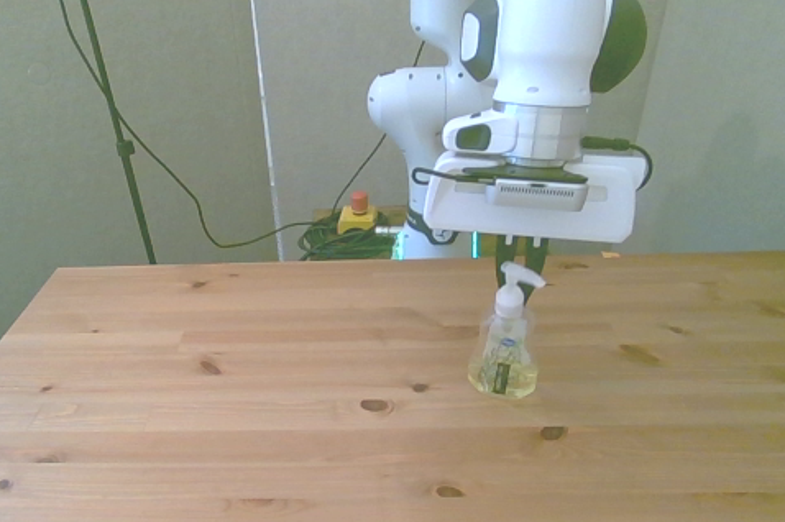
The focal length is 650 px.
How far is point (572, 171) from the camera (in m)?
0.60
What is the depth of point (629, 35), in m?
0.62
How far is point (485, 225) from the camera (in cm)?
63.2
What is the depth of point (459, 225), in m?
0.64
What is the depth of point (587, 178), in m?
0.60
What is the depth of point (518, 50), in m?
0.55
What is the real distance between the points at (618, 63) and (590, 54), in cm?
10.0
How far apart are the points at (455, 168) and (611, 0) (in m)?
0.22
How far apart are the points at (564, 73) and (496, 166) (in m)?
0.10
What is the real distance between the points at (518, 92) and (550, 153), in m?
0.06
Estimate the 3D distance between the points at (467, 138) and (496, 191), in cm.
6.2
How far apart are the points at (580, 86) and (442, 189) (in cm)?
14.9
